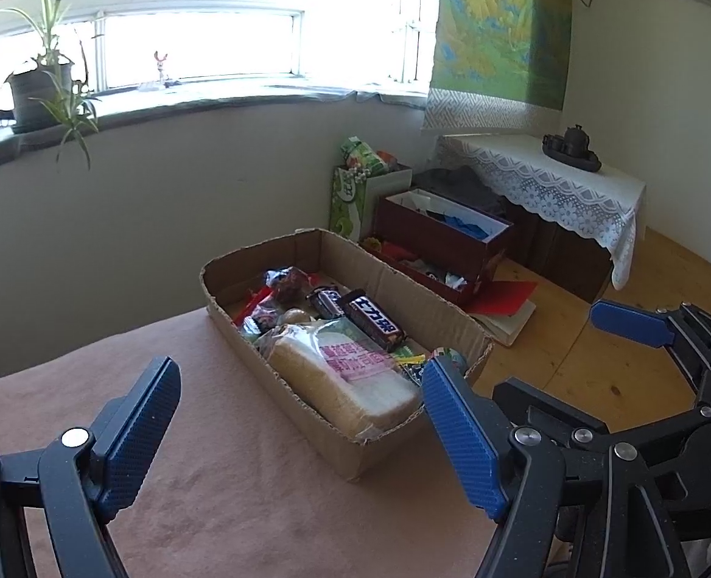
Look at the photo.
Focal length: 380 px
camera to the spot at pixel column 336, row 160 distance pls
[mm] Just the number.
936
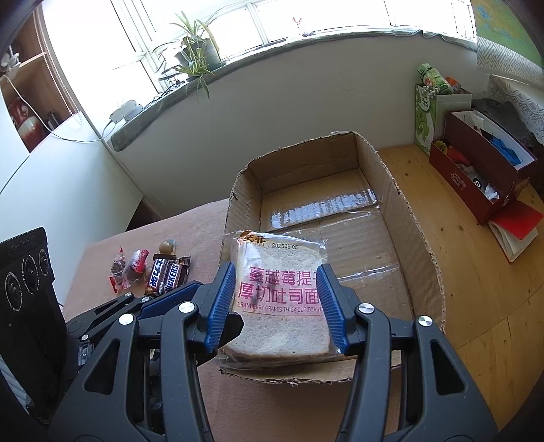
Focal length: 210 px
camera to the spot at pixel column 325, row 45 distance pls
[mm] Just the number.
438
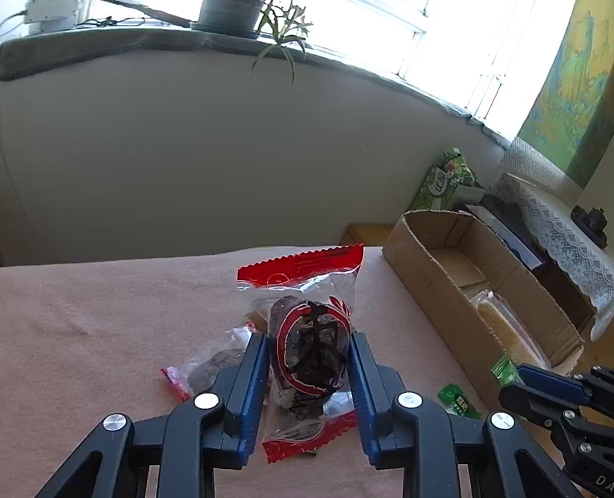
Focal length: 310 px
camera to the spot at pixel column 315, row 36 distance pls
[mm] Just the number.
1170
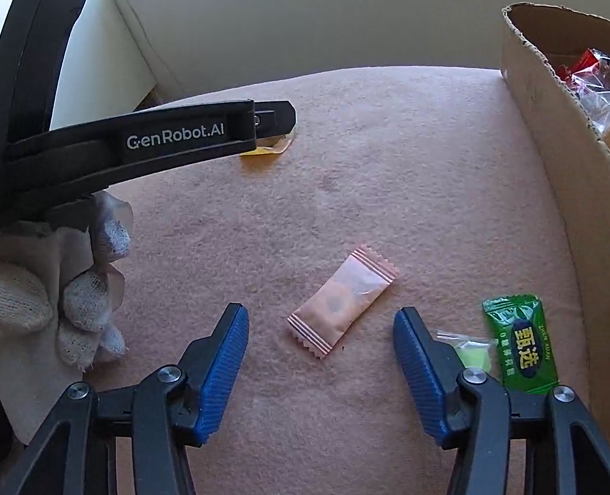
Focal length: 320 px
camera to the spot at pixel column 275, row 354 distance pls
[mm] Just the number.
128
